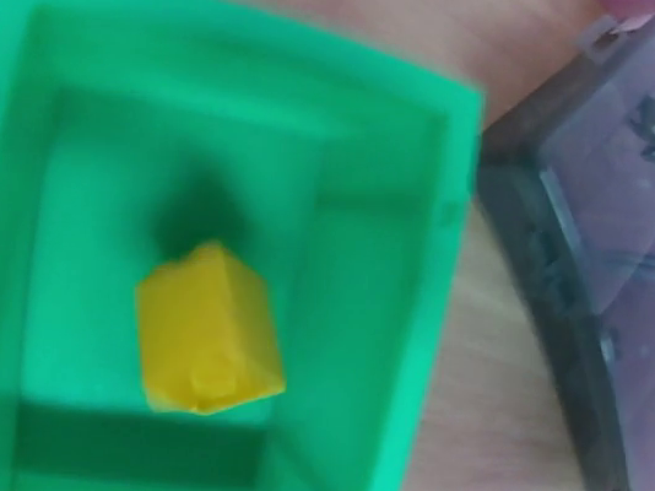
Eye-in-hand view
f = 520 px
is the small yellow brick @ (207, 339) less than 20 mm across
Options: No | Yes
No

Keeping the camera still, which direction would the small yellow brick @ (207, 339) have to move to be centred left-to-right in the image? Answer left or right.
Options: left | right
right

